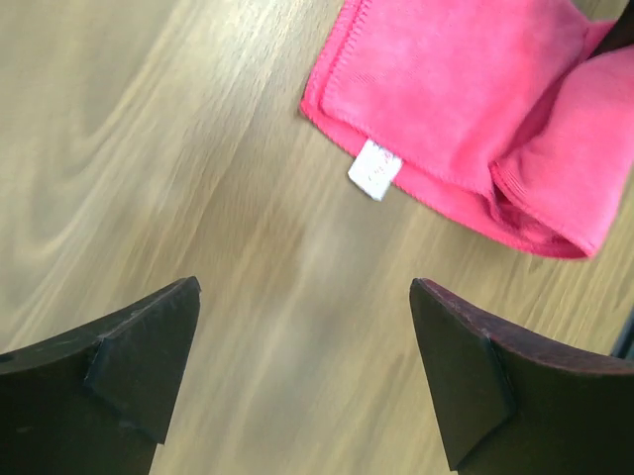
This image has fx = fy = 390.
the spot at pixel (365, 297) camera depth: 24 centimeters
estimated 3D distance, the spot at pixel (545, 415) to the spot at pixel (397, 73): 20 centimeters
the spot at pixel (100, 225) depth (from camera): 19 centimeters
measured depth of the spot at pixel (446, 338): 11 centimeters
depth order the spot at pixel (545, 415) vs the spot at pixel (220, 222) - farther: the spot at pixel (220, 222)
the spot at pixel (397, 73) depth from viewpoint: 22 centimeters
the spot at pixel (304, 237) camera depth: 22 centimeters
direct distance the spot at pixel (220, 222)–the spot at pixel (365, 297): 10 centimeters
